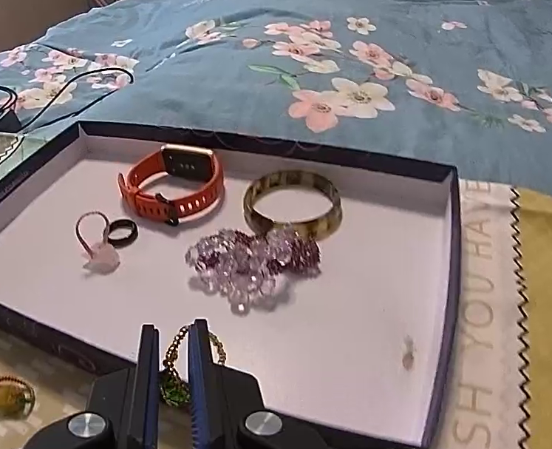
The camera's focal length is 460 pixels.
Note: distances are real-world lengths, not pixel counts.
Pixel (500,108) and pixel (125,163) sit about 56 centimetres from each other.
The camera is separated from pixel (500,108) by 62 centimetres.
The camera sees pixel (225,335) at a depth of 22 centimetres.
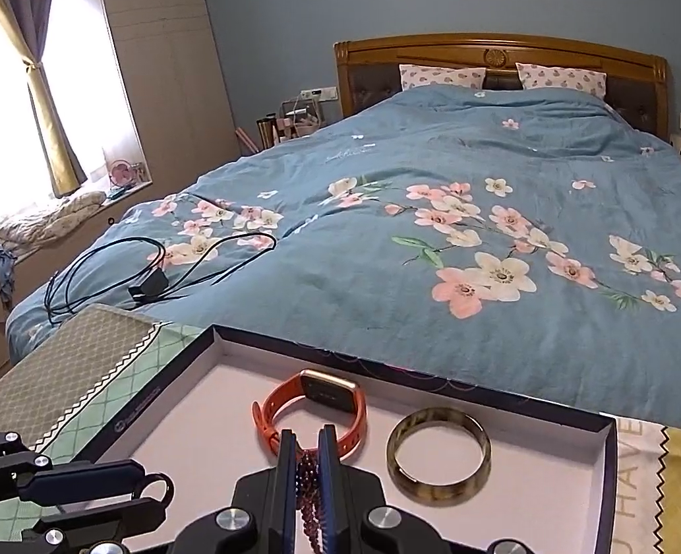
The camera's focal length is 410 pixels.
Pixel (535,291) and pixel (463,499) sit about 35 centimetres from each other.
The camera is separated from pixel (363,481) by 9 centimetres.
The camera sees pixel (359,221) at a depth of 62 centimetres.
